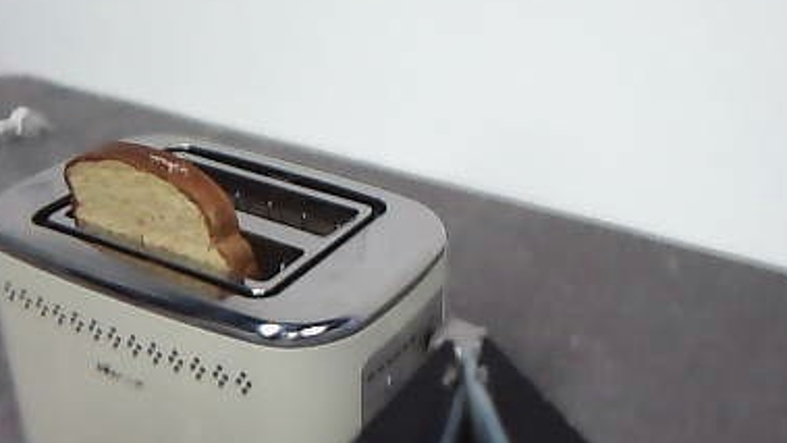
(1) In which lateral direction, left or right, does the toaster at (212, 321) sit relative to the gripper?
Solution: left
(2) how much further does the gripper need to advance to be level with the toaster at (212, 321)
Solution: 28.4 cm
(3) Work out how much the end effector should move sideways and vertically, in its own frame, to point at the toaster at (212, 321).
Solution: left: 12.0 cm; down: 14.9 cm
